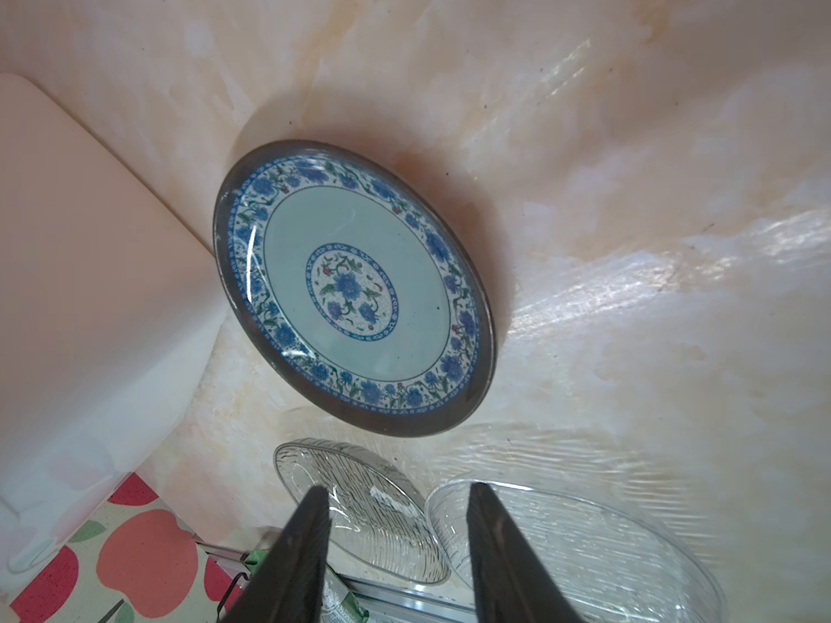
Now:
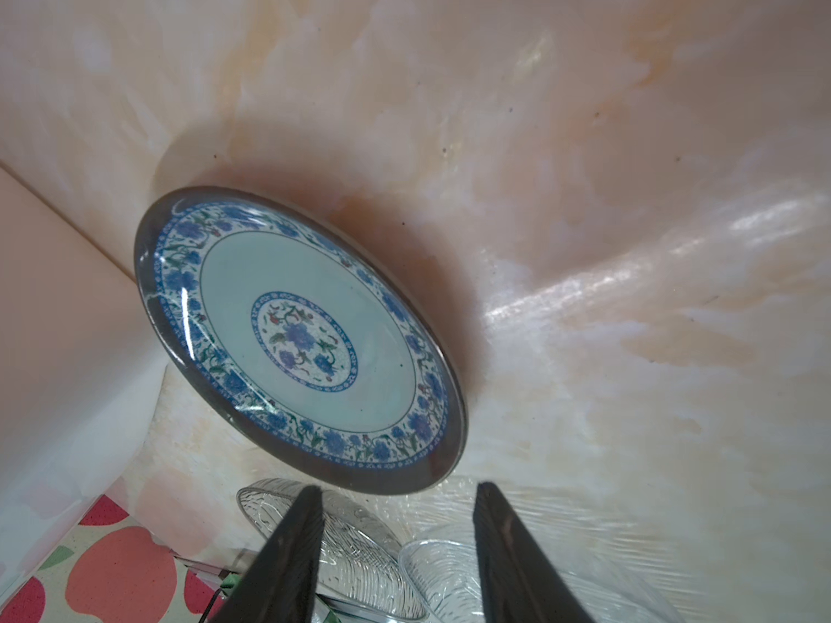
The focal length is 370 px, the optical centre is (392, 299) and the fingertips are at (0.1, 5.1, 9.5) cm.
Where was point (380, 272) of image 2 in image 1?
[431, 210]
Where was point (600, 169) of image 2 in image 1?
[613, 116]
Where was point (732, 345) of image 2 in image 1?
[730, 270]
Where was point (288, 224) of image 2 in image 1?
[350, 175]
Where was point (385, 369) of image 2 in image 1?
[423, 313]
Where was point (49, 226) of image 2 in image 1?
[137, 193]
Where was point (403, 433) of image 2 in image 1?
[435, 378]
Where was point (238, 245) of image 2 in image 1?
[302, 201]
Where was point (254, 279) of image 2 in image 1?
[312, 233]
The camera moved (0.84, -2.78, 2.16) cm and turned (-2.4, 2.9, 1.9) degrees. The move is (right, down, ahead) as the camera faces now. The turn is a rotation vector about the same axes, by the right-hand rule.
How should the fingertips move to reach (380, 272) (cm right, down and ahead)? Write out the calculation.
Match in image 1: (431, 210)
Lens distortion: small
With the camera's turn undone = (431, 210) rotated by (2.4, -2.9, -1.9) degrees = (409, 193)
Shift in y = 193 - 272 = -79 px
Pixels from centre = 193 - 299 = -106 px
Depth = (focal length · move down - pixels from centre · move ahead) / shift = (370 · (-2.78) - (-106) · 2.16) / (-79) = (-1028.6 - (-228.96)) / (-79) = -799.64 / (-79) = 10.1 cm
Right of the camera = (x - centre x) · depth / focal length = (380 - 392) · 10.1 / 370 = -0.3 cm
Down from the camera = (y - centre y) · depth / focal length = (272 - 299) · 10.1 / 370 = -0.7 cm
From the fingertips = (right, down, depth) - fingertips = (-0.3, -0.7, 10.1) - (0.1, 5.1, 9.5) = (-0.4, -5.8, 0.6) cm
Would the fingertips close on that exact spot? no
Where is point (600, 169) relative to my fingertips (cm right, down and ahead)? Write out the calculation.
Match in image 1: (613, 116)
Lens distortion: small, but non-square pixels can throw off triangulation
Estimated depth ≈ 8.6 cm
Right of the camera ≈ 4.8 cm
Down from the camera ≈ -2.8 cm
From the fingertips = (right, down, depth) - fingertips = (4.8, -2.8, 8.6) - (0.1, 5.1, 9.5) = (4.7, -7.9, -0.9) cm
Would the fingertips close on that exact spot? no
